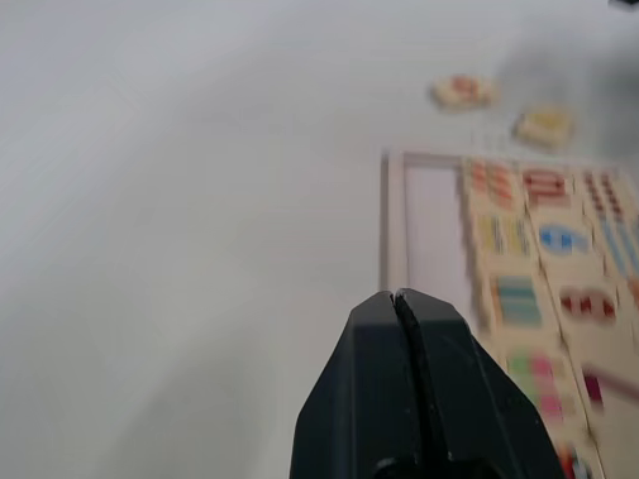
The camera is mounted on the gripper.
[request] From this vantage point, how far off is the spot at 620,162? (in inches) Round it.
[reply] approx. 11 in
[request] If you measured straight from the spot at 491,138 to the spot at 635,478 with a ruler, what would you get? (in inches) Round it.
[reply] approx. 8 in
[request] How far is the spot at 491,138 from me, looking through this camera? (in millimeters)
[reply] approx. 282 mm
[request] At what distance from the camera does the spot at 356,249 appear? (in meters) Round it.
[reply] approx. 0.22 m
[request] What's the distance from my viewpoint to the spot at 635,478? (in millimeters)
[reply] approx. 143 mm
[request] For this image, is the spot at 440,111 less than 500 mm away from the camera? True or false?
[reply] true
